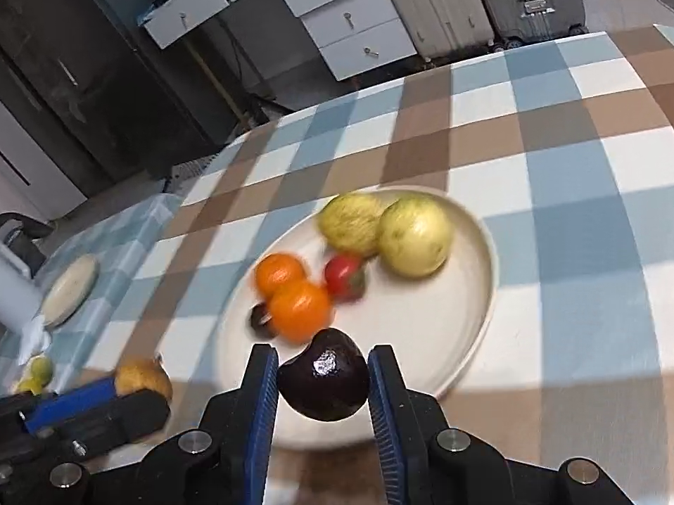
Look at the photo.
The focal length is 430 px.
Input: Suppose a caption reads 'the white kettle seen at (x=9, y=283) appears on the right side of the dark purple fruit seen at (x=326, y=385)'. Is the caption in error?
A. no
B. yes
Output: B.
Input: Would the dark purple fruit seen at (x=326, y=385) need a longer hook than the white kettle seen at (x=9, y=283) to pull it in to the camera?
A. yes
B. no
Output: B.
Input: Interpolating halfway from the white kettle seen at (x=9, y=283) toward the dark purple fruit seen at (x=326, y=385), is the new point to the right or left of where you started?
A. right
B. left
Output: A.
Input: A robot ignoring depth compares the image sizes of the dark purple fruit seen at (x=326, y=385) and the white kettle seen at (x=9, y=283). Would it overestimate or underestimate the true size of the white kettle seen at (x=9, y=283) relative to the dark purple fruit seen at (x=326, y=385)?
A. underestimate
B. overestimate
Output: A.
